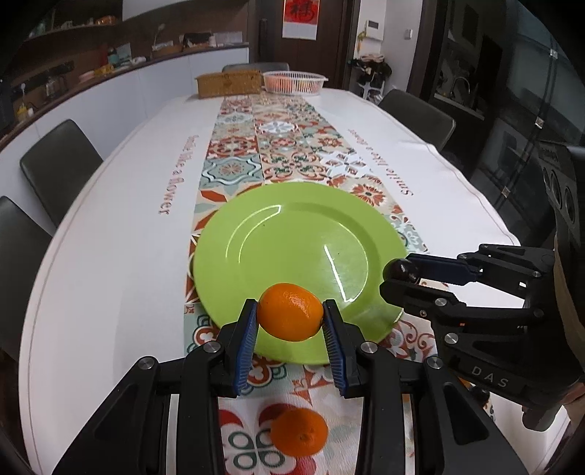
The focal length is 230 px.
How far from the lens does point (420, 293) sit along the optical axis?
4.52 inches

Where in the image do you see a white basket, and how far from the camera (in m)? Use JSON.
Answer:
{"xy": [294, 81], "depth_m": 0.688}

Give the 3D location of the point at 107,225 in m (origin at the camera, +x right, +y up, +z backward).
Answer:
(-0.275, 0.035, -0.255)

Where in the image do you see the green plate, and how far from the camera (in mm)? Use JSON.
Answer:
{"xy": [292, 234], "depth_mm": 250}

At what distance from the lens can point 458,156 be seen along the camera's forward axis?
1818mm

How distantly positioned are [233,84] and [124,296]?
0.842 metres

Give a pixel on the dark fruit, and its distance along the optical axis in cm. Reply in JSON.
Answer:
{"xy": [400, 269], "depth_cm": 13.6}

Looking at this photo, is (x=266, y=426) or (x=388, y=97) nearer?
(x=266, y=426)

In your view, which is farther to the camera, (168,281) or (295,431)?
(168,281)

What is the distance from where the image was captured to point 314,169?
0.353 meters

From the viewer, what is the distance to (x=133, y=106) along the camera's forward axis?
3.582 ft

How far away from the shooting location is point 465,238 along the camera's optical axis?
279mm

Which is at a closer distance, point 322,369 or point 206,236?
point 322,369

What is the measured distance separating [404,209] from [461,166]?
7.400 ft

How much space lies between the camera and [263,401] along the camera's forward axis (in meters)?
0.147

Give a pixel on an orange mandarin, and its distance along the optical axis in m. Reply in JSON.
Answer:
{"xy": [290, 311], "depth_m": 0.103}

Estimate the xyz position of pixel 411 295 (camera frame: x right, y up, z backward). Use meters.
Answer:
(0.074, -0.029, -0.121)

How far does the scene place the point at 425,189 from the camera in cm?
35.2

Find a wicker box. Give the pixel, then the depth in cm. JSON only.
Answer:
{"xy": [229, 83], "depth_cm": 67.4}

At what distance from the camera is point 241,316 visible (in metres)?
0.102

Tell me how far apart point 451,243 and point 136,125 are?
190.1 cm
